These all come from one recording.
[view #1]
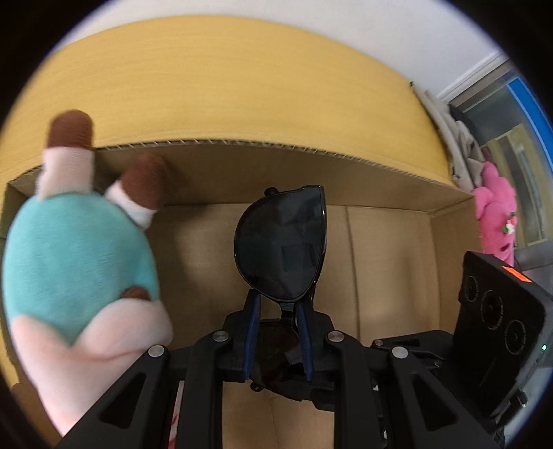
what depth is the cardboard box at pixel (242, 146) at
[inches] 3.8 inches
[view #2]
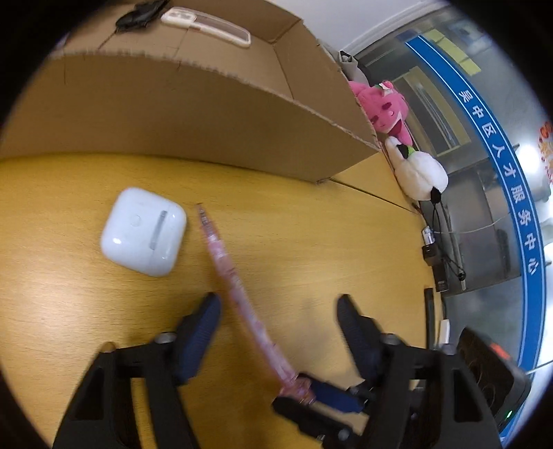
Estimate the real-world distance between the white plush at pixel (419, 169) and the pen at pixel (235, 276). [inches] 18.6 inches
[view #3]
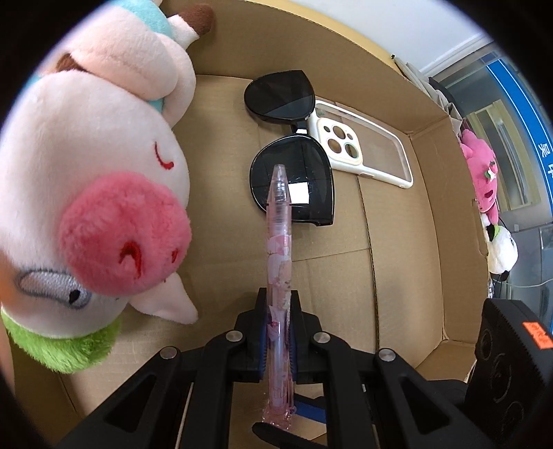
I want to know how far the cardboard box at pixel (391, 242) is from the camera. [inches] 7.5 inches
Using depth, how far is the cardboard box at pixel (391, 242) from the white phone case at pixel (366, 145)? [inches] 4.2 inches
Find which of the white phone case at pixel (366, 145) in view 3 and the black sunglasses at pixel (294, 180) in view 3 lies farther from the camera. the white phone case
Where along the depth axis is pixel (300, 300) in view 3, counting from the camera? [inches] 5.5 inches
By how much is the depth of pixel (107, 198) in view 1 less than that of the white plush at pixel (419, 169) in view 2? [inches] 12.3 inches
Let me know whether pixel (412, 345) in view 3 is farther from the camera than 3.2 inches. yes
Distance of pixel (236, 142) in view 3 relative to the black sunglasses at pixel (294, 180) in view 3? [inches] 2.0 inches
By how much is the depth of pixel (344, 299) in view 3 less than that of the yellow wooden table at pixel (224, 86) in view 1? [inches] 2.0 inches
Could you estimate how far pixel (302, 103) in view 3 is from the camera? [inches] 5.2 inches
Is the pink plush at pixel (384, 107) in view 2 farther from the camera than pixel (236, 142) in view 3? yes
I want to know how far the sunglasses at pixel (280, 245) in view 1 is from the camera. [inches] 4.5 inches
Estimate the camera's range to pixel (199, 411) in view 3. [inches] 1.5 inches
